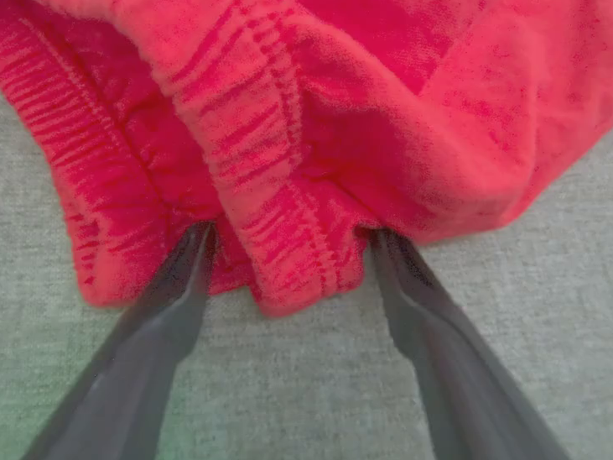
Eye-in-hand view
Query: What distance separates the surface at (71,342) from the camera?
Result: 8.4 cm, roughly.
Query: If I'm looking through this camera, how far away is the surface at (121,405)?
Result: The camera is 6.2 cm from the surface at (121,405).
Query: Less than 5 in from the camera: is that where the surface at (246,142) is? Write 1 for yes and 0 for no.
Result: 1
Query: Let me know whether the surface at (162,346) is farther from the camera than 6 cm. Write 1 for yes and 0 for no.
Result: 1
